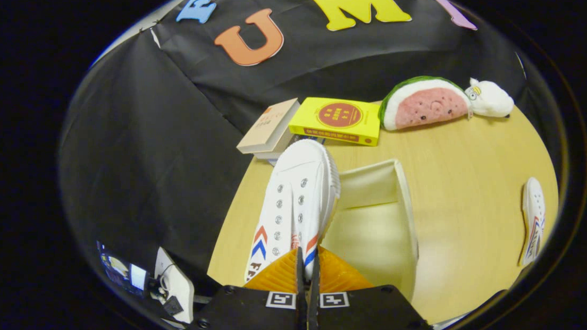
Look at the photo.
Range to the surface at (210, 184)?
89.7 cm
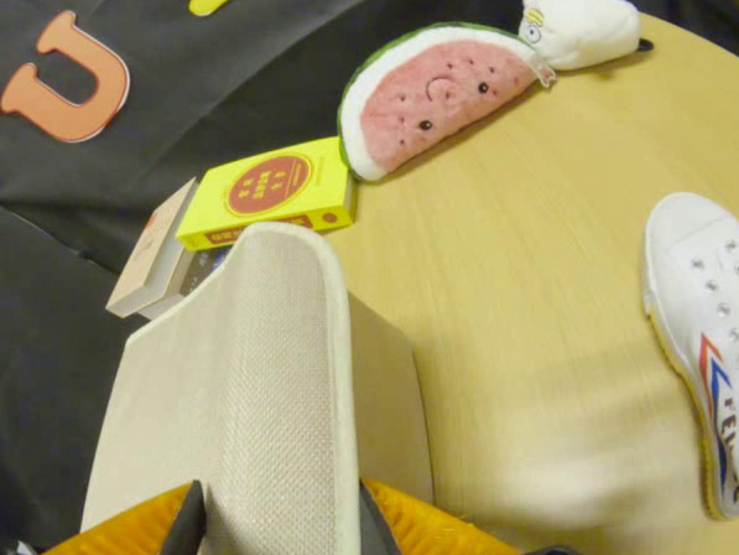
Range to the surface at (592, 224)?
30.7 cm
